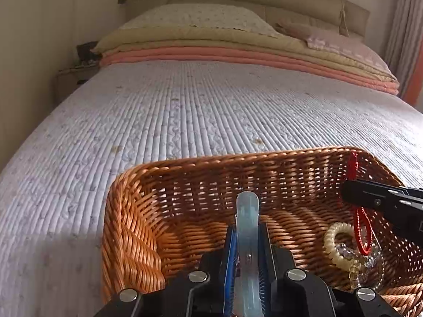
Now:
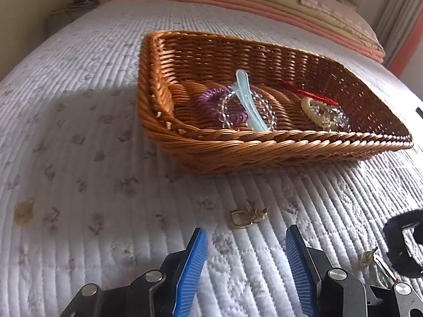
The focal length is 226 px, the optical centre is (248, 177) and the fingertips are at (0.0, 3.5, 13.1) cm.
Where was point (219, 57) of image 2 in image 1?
[216, 187]
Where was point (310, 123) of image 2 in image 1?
[336, 269]
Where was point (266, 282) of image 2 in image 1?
out of view
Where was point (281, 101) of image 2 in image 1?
[299, 238]
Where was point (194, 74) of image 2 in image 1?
[188, 213]
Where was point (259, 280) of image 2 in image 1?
out of view
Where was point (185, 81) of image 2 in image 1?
[179, 226]
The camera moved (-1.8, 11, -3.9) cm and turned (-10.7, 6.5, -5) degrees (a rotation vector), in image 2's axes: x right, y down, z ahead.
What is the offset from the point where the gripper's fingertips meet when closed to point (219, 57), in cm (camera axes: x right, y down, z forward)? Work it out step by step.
In image 1: (216, 187)
Lens distortion: too large to triangulate
Estimated depth ≈ 23.5 cm
Right of the camera ≈ -3.3 cm
Down from the camera ≈ -14.1 cm
Offset = (right, down, depth) - fingertips = (-3.3, -14.1, 23.5) - (0.0, 3.5, 13.1) = (-3.3, -17.6, 10.4) cm
Between the fingers? no
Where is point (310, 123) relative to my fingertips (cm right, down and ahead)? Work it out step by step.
In image 1: (336, 269)
Lens distortion: too large to triangulate
Estimated depth ≈ 22.9 cm
Right of the camera ≈ 6.7 cm
Down from the camera ≈ -5.8 cm
Offset = (right, down, depth) - fingertips = (6.7, -5.8, 22.9) - (0.0, 3.5, 13.1) = (6.7, -9.3, 9.8) cm
Between the fingers? no
